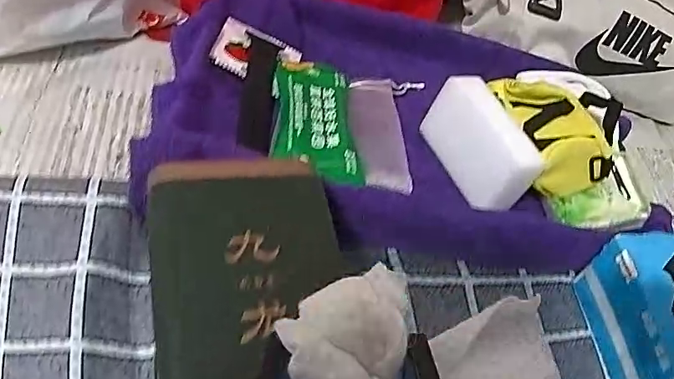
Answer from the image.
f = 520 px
[request] If y counts upward from the bottom of the image, does min(y of the white sponge block seen at (468,130), y of the dark green booklet) equal the y of the white sponge block seen at (468,130)?
[reply] No.
[request] To look directly at the white sponge block seen at (468,130), should a person sharing the camera's viewpoint turn right or left?
[reply] Right.
[request] Is it false that the white sponge block seen at (468,130) sits left of the photo's centre?
[reply] Yes.
[request] If a flash went off at the camera, which object would its light reach last, the dark green booklet or the white sponge block seen at (468,130)?
[reply] The white sponge block.
[request] Would a stick that only spans the distance from the camera to the white sponge block seen at (468,130) be long enough to touch the dark green booklet from the camera?
[reply] Yes.
